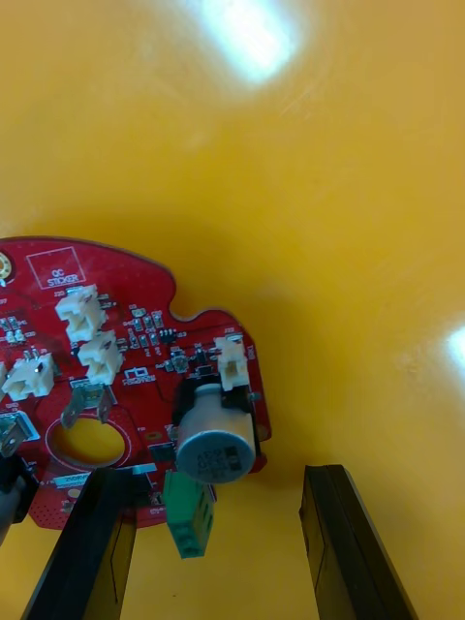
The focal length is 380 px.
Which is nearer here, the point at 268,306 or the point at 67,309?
the point at 67,309

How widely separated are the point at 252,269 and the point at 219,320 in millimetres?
17

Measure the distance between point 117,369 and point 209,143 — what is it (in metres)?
0.05

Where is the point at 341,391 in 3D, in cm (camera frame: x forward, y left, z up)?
(9.9, -3.1, -2.4)

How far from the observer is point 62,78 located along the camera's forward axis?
0.08m

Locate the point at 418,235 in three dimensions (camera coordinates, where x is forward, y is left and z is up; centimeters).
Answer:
(8.5, -4.4, 1.5)

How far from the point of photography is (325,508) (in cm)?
8.5

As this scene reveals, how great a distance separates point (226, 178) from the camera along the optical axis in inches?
3.22

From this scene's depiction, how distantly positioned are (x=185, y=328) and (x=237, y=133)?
0.04 meters

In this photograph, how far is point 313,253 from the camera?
87 mm

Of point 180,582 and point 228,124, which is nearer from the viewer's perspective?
point 228,124

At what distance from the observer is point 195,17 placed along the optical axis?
7.2 cm

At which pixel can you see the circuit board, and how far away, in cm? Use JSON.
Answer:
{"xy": [125, 319], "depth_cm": 7.7}

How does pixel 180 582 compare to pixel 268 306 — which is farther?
pixel 180 582

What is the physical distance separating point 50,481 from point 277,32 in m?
0.12

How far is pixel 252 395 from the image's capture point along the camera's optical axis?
88 mm

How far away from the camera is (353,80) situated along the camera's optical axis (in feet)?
0.25

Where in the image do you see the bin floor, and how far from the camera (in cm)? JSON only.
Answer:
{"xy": [339, 195], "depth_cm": 8.3}

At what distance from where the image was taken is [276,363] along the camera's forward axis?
0.10 metres
